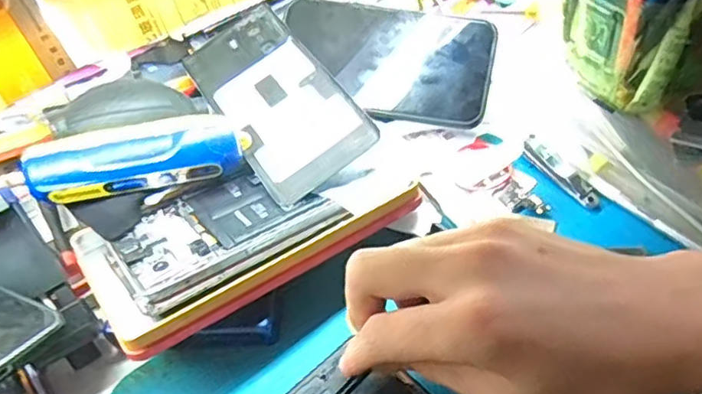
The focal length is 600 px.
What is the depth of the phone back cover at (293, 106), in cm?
38.6
